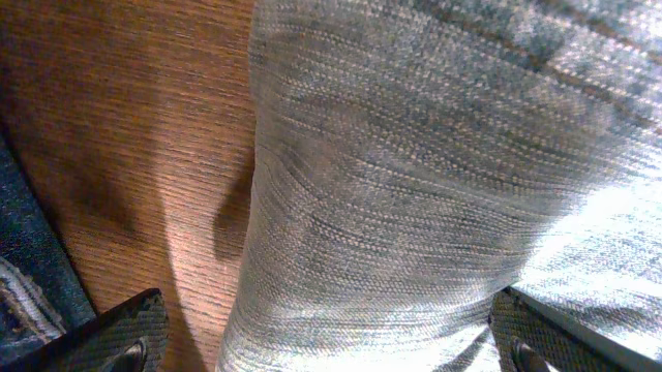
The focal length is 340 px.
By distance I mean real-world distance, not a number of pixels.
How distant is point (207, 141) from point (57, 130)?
46mm

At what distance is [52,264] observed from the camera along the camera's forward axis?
104 millimetres

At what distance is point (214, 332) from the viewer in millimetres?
121

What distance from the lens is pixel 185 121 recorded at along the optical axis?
3.93 inches

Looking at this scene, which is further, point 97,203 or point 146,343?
point 97,203

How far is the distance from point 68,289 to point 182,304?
0.115 ft

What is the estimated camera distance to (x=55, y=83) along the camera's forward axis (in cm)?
9.7

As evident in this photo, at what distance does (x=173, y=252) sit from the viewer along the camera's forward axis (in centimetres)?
11.2

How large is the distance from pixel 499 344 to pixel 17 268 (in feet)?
0.427

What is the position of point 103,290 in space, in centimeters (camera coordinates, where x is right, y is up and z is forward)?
(-8.0, -3.6, 11.6)

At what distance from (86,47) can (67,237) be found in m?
0.062

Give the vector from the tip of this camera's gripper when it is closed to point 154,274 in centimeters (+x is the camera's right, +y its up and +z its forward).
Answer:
(-6.0, 0.4, 1.9)

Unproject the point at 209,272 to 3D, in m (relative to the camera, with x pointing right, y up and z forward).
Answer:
(-0.042, -0.029, 0.114)

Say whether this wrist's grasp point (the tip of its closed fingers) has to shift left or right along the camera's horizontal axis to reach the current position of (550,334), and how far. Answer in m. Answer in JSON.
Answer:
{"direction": "right", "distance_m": 0.047}

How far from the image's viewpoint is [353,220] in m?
0.079

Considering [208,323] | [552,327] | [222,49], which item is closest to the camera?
[552,327]

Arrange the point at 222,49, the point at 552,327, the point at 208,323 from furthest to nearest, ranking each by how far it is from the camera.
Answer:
1. the point at 208,323
2. the point at 222,49
3. the point at 552,327

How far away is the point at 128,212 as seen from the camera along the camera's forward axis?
108mm

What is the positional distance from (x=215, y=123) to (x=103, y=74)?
0.114ft

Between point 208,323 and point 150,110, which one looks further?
point 208,323

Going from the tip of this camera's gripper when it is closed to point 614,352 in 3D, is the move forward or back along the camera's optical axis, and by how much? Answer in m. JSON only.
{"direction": "back", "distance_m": 0.036}

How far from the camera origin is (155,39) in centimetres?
9.4

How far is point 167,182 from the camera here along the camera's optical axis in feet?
0.345

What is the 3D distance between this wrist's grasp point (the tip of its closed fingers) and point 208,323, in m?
0.052

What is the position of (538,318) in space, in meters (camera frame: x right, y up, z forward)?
(0.046, -0.030, 0.075)
